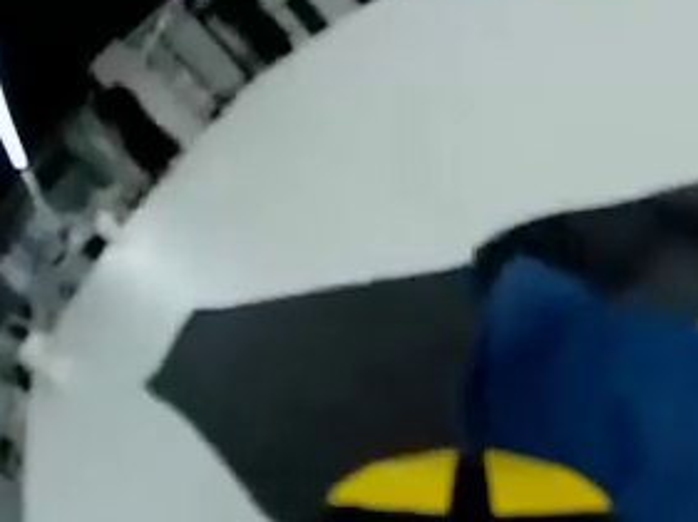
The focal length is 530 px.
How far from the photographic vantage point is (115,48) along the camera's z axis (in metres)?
5.217

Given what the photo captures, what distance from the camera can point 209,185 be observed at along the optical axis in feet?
2.753

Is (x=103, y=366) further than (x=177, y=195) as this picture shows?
No

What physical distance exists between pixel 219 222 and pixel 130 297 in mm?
221

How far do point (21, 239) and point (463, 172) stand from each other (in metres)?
6.125

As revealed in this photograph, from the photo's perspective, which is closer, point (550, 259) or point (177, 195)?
point (550, 259)

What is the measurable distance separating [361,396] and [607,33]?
0.915 feet

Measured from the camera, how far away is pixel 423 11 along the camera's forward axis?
699 millimetres

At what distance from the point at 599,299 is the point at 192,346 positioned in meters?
0.341

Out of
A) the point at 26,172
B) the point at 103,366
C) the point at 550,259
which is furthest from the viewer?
the point at 26,172

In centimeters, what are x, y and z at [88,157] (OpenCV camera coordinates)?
(-304.6, -107.3, 537.7)

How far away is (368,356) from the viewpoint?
0.245 m

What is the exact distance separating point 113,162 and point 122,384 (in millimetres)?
5721

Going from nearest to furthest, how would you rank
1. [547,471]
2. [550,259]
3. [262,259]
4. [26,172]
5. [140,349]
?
[547,471]
[550,259]
[262,259]
[140,349]
[26,172]

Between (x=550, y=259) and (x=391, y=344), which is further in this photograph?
(x=391, y=344)

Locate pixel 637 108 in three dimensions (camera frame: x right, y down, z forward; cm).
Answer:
(14.3, -7.6, 22.4)

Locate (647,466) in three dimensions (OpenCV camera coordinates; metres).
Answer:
(0.073, 0.055, 0.111)

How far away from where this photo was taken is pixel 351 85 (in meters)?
0.647

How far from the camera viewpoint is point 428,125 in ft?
1.266

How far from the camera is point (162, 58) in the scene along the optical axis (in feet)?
17.987

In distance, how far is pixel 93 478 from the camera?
1.315 ft

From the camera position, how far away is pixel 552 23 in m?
0.364

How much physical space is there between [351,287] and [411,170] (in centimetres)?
10.1
